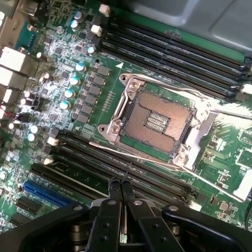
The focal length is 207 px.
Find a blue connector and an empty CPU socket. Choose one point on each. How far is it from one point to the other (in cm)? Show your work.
Blue connector: at (45, 194), depth ≈ 21.3 cm
Empty CPU socket: at (155, 120), depth ≈ 20.3 cm
Gap across the image ≈ 13.5 cm
Depth gap = 21.3 - 20.3 = 1.0 cm
Distance = sqrt(gap across the image^2 + depth gap^2) = sqrt(13.5^2 + 1.0^2) = 13.5 cm
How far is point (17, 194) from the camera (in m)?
0.23
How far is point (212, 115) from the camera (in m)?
0.18
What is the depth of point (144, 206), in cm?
10.8
